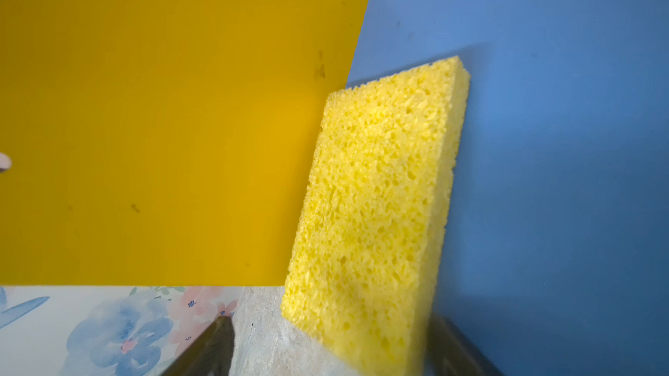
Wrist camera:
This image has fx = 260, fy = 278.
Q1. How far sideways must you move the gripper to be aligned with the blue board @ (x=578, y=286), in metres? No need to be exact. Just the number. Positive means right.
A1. 0.07

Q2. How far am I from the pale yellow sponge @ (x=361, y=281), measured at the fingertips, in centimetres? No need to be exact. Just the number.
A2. 2

